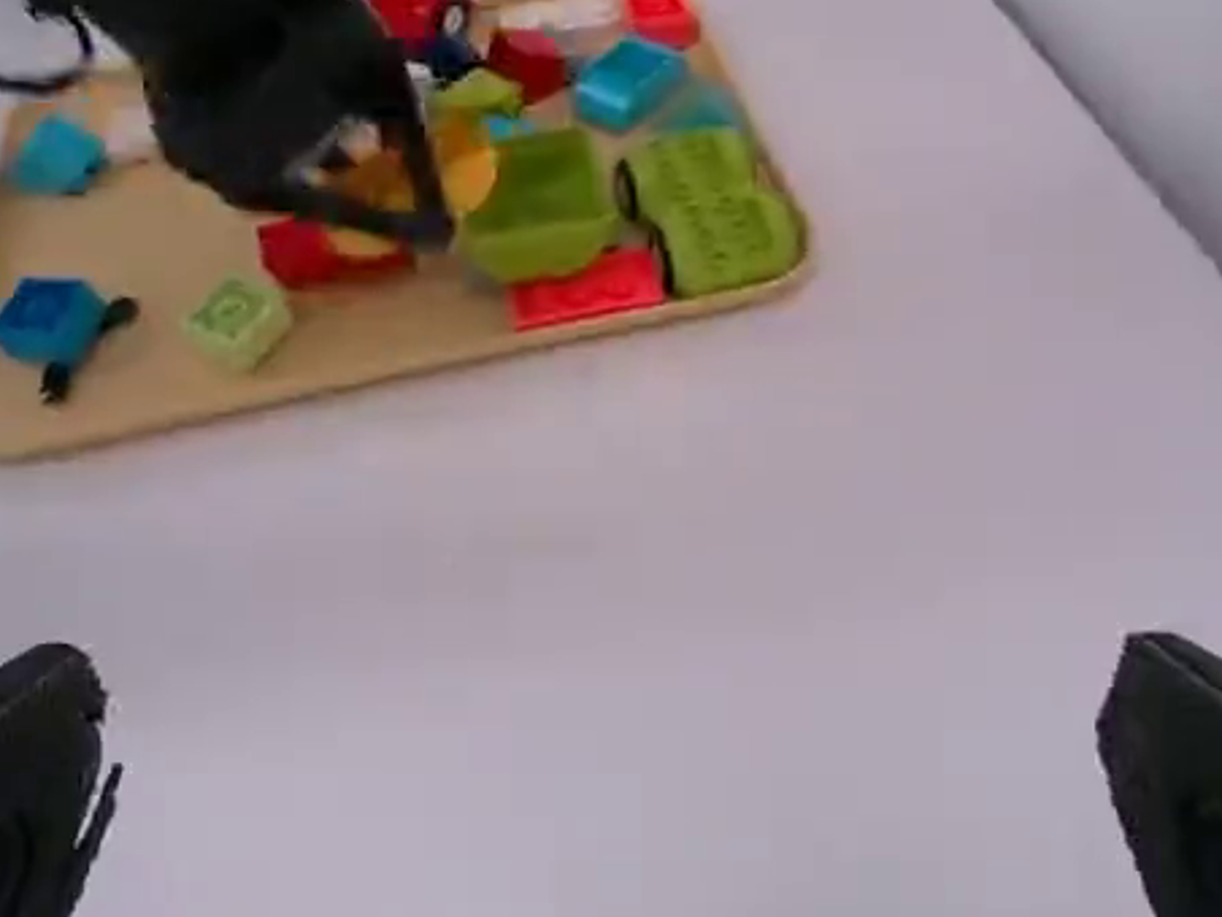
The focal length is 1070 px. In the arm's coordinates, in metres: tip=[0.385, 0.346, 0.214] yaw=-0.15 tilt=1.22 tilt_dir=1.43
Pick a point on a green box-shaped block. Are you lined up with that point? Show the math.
Green box-shaped block: at (239, 323)
Where the gripper would land if lowered straight down: below the image
Offset right in the image: about -0.162 m
Offset up in the image: about 0.262 m
Image right, in the arm's axes = (cos(yaw), sin(yaw)) = (cos(-0.15), sin(-0.15)) = (0.989, -0.149)
Image up, in the arm's axes = (-sin(yaw), cos(yaw)) = (0.149, 0.989)
Move = offset right * image right + offset up * image up = -0.162 * (0.989, -0.149) + 0.262 * (0.149, 0.989) = (-0.121, 0.283) m
New position = tip + move = (0.385, 0.346) + (-0.121, 0.283) = (0.264, 0.629) m
Distance to move = sqrt((-0.121)^2 + 0.283^2) = 0.308 m
Lined up (within 0.02 m)? 0.308 >= 0.02, so no
